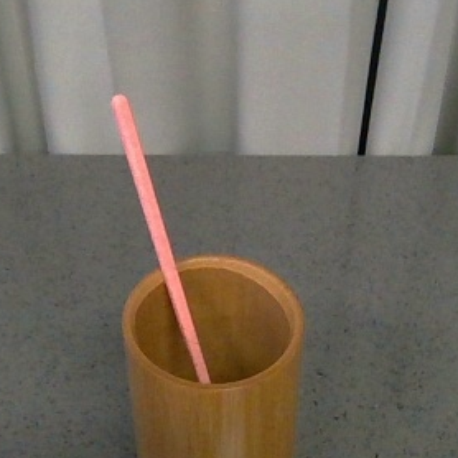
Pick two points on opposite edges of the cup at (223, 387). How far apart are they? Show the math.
Physical span ≈ 7.3 cm
Edge pixels: (130, 387), (297, 387)
Span in pixels = 297 - 130 = 167 px
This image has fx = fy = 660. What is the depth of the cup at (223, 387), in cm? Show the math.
Depth = focal length · physical span / span in pixels = 660 · 7.3 / 167 = 28.9 cm
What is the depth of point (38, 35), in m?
0.62
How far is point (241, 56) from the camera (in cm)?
61.8
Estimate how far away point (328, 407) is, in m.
0.40
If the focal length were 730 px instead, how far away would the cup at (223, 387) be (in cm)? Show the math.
Depth = focal length · physical span / span in pixels = 730 · 7.3 / 167 = 31.9 cm
